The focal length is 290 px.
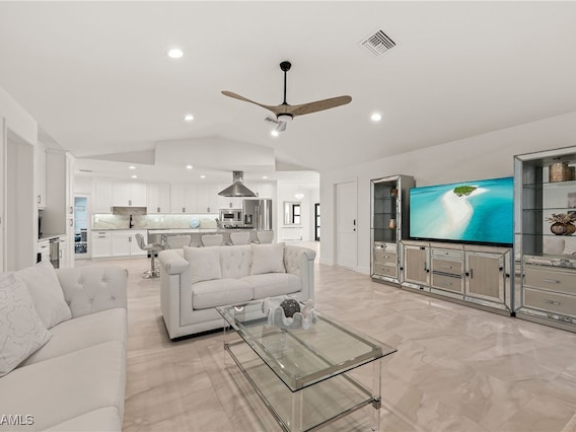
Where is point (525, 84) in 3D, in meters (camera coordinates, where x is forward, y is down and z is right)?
(3.10, -1.40, 2.53)

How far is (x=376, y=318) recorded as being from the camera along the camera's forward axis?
11.5ft

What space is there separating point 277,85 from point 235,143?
311 centimetres

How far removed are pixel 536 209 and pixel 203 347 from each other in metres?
4.20

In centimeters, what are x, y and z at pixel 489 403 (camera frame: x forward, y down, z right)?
(194, 125, 134)

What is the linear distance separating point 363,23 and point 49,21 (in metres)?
2.41

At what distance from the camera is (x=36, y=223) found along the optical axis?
3.83 m

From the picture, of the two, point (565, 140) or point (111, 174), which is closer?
point (565, 140)

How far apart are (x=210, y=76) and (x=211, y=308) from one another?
2592mm

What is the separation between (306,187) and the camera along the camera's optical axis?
40.2 ft

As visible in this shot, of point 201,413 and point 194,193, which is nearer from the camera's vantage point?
point 201,413

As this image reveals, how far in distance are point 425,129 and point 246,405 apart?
170 inches

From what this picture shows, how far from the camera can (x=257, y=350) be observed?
6.14 feet

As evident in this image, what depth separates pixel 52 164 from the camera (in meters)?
5.51

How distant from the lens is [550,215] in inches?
139

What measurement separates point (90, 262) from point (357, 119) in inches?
303

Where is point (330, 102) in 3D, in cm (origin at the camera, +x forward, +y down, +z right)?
(275, -107, 40)

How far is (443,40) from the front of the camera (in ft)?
8.52

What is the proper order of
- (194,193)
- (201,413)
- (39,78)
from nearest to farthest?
(201,413) < (39,78) < (194,193)

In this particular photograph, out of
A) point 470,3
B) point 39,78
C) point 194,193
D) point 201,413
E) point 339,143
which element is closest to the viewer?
point 201,413

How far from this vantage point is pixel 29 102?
10.9ft

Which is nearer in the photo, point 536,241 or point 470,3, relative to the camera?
point 470,3

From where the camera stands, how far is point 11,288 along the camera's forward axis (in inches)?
63.1
